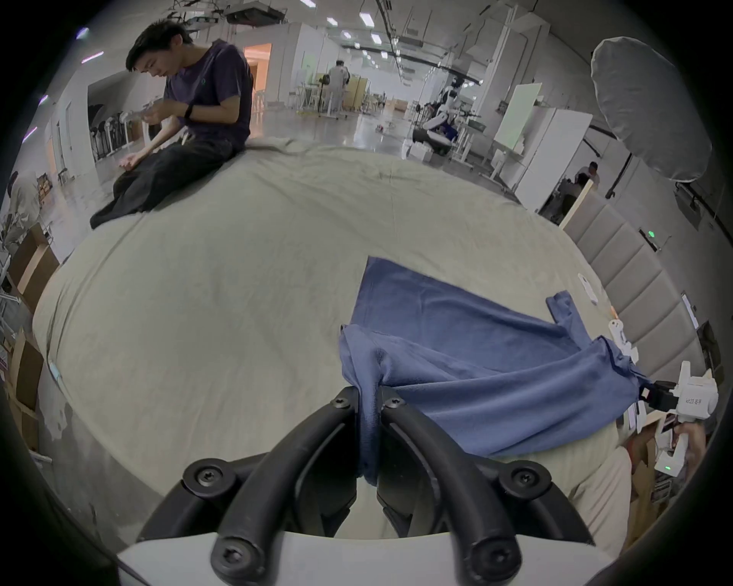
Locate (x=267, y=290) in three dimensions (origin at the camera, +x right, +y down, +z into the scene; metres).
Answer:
(-0.136, -0.005, 0.281)

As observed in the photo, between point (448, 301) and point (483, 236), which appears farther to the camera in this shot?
point (483, 236)

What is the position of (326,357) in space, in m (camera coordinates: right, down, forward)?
(-0.047, 0.074, 0.242)

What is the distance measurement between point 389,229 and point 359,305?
20.9cm

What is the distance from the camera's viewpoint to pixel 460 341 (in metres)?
0.29

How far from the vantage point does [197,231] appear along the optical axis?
324 mm

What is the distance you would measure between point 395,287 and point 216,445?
1.024 feet

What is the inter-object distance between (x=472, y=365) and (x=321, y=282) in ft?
0.79

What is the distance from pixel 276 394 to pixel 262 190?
1.504 feet

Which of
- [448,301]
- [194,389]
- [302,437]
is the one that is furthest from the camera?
[448,301]

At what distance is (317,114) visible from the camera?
392.7 cm

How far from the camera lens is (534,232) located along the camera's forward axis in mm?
702

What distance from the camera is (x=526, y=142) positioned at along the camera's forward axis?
2.41 meters

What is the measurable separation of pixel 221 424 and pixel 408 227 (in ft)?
1.54

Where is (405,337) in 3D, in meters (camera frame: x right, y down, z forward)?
(0.051, 0.057, 0.279)

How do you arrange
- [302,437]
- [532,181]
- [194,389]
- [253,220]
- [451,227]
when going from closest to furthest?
[302,437]
[194,389]
[253,220]
[451,227]
[532,181]

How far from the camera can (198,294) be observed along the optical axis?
24.9 centimetres

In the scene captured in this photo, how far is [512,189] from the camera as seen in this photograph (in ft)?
9.40

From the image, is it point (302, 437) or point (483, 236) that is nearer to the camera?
point (302, 437)

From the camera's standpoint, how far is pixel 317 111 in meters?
4.11

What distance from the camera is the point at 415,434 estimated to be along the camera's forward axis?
0.214 ft

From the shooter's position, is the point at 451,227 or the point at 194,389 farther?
the point at 451,227

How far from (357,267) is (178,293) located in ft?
0.93
